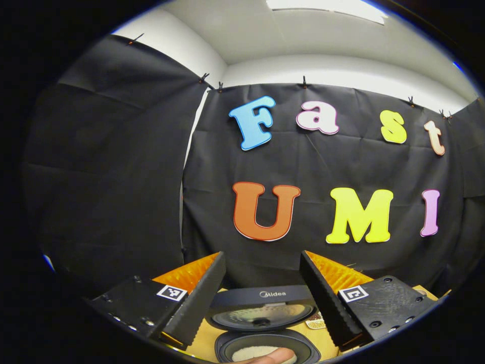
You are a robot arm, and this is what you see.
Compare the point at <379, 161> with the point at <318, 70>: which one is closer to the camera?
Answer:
The point at <379, 161>
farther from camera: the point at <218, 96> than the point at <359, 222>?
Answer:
Yes
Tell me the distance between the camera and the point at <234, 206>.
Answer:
Approximately 69.4 cm
